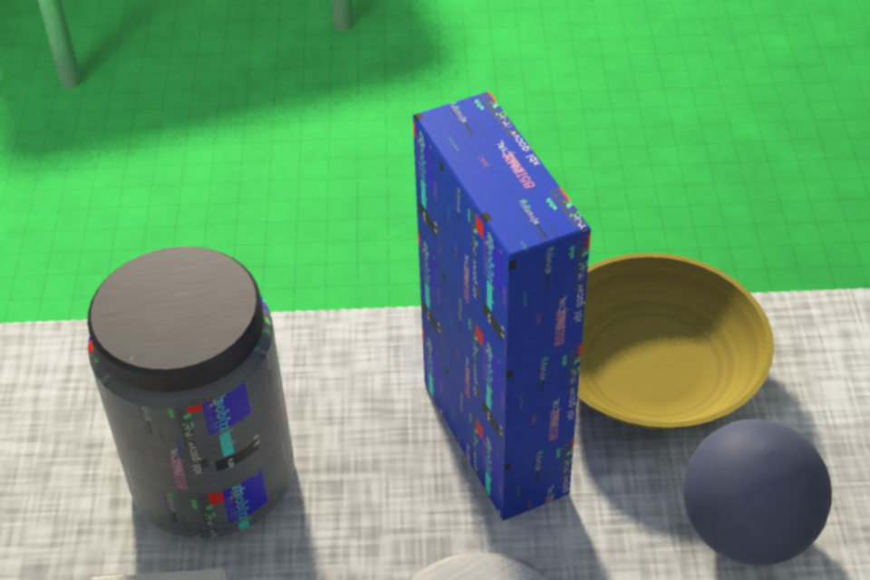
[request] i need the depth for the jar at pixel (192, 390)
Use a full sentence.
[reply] The camera is separated from the jar at pixel (192, 390) by 615 millimetres.
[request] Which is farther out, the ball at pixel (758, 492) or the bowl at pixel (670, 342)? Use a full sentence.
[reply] Of the ball at pixel (758, 492) and the bowl at pixel (670, 342), the more remote from the camera is the bowl.
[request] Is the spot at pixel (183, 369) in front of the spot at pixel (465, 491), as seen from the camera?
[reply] yes
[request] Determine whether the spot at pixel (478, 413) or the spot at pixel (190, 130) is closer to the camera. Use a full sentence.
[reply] Of the spot at pixel (478, 413) and the spot at pixel (190, 130), the shallower in depth is the spot at pixel (478, 413).
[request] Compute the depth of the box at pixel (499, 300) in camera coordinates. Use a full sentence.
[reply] Along the camera's viewing axis, the box at pixel (499, 300) is 590 millimetres out.
